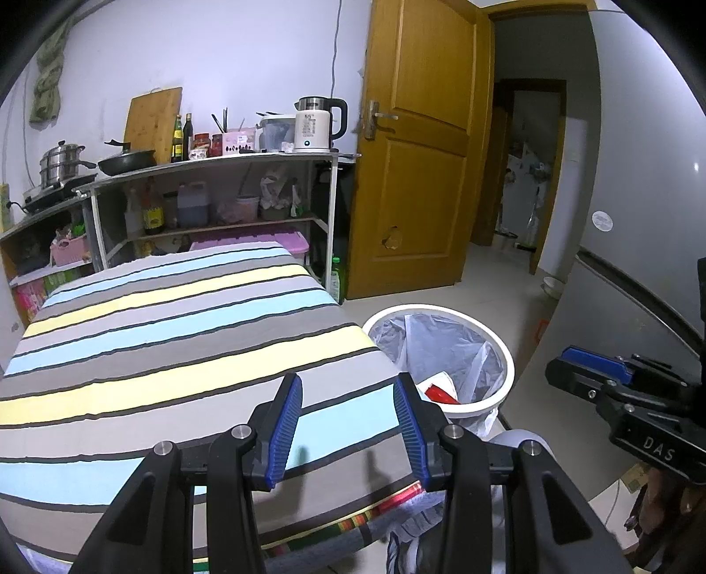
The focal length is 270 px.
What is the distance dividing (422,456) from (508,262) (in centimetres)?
275.5

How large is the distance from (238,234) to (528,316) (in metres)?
1.732

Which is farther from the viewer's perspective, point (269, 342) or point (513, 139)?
point (513, 139)

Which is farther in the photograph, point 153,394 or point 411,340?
point 411,340

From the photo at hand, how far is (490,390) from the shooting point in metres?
0.354

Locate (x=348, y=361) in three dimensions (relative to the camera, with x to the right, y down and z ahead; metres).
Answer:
(-0.002, 0.056, 0.283)

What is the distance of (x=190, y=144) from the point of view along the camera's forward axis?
95.7cm

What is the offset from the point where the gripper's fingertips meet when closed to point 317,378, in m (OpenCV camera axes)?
(-0.032, 0.033, 0.127)

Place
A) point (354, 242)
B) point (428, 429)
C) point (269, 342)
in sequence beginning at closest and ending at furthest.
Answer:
point (428, 429) < point (269, 342) < point (354, 242)

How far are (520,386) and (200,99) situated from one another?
1816mm

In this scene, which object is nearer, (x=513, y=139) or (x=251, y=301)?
(x=251, y=301)

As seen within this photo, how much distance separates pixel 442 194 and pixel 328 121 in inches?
28.72

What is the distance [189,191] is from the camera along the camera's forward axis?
1.013m

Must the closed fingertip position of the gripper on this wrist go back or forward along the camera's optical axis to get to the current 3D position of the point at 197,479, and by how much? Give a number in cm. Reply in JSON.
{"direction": "back", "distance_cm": 7.1}

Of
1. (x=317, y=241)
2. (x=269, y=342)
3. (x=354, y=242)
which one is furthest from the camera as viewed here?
(x=317, y=241)

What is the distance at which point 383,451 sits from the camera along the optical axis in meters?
0.194

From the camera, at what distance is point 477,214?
98.65 inches

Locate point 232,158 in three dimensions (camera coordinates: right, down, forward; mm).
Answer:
(-422, -534, 797)

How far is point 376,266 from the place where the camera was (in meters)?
1.350

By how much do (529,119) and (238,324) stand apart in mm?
3604

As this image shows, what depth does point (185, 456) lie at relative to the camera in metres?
0.064

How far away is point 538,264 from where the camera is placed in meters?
2.095

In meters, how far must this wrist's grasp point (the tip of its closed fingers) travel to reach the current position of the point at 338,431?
0.103

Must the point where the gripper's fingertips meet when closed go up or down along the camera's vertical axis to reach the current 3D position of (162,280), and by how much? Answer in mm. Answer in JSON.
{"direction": "up", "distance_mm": 84}

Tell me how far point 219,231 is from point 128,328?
1028 mm

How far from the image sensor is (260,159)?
0.875 metres

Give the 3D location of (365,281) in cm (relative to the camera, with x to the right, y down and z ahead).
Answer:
(7.4, -13.3, 136.9)
